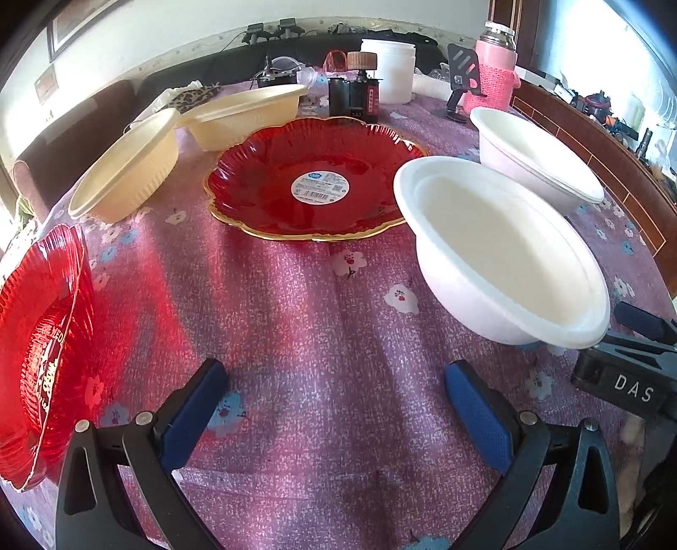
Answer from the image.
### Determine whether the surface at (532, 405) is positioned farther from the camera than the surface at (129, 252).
nope

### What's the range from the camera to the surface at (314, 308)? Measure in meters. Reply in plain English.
Seen from the camera, the surface at (314, 308) lies at a depth of 0.128 m.

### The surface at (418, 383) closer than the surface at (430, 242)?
nope

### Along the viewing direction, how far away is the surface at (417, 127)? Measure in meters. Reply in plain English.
The scene depth at the surface at (417, 127) is 0.251 m.

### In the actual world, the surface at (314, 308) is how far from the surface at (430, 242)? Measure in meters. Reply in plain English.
In the real scene, the surface at (314, 308) and the surface at (430, 242) are separated by 0.068 m, point to point.

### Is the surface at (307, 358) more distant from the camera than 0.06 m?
yep

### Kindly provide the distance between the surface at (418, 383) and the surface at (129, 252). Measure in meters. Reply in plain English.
The surface at (418, 383) and the surface at (129, 252) sit about 0.215 m from each other.

